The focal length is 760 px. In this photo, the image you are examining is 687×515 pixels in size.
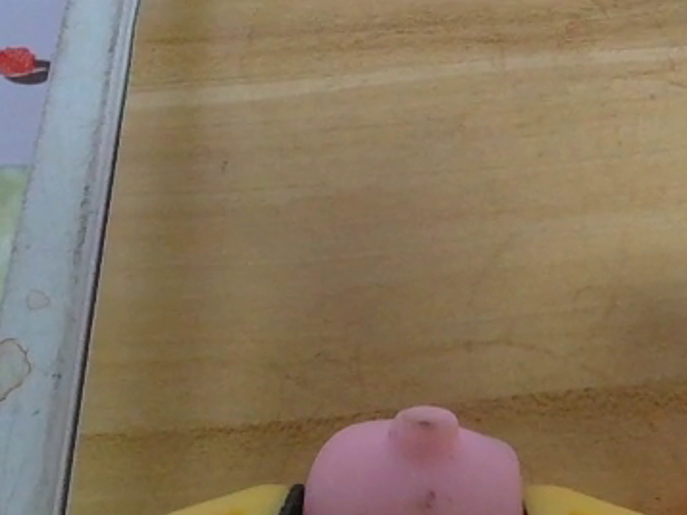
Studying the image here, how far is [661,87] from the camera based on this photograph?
0.482 ft

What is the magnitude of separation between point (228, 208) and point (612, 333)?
2.87 inches

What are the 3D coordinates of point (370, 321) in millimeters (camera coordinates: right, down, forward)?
(5, 11, 130)

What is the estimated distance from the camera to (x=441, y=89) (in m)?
0.152

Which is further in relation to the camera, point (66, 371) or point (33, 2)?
point (33, 2)

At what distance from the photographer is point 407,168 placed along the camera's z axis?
0.144m

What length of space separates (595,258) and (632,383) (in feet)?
0.076

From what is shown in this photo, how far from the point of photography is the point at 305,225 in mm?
140

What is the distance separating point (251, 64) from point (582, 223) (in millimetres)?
76

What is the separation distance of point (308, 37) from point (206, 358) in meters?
0.073

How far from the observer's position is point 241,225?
0.142 m

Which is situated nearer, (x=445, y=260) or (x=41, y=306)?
(x=41, y=306)

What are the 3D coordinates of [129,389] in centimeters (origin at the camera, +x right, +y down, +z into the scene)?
(-3.5, 2.2, 12.9)

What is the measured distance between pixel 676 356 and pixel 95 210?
9.6 centimetres

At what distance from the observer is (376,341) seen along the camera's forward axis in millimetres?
128

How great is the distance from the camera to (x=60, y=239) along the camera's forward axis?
0.375 ft

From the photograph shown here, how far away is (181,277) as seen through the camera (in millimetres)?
137

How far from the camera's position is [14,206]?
1.832 feet

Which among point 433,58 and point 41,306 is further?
point 433,58

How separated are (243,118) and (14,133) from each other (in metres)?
0.446

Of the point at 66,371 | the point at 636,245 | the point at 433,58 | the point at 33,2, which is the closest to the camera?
the point at 66,371

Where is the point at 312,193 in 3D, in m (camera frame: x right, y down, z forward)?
(-0.006, -0.012, 0.143)

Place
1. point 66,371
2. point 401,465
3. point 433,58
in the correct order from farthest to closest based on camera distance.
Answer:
point 433,58
point 66,371
point 401,465
